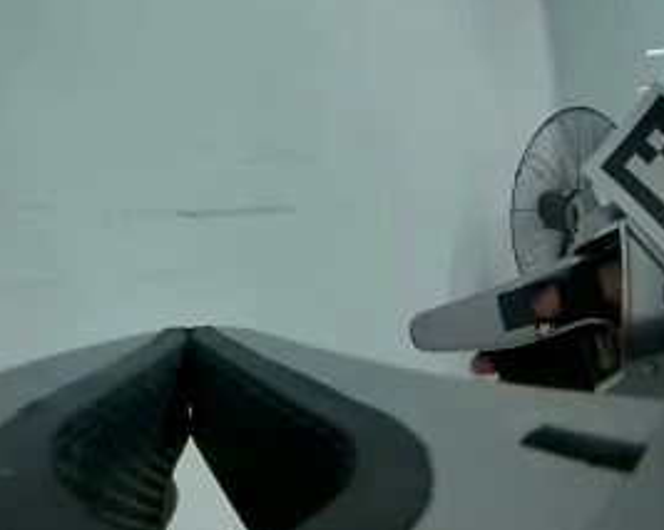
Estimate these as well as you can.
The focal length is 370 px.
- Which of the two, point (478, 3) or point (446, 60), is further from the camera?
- Point (478, 3)
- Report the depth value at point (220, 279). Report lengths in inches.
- Approximately 27.0 in
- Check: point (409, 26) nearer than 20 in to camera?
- Nope
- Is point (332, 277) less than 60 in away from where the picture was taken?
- Yep
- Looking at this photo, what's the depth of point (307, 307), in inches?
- Approximately 35.8 in
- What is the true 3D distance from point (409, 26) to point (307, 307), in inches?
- Approximately 37.7 in
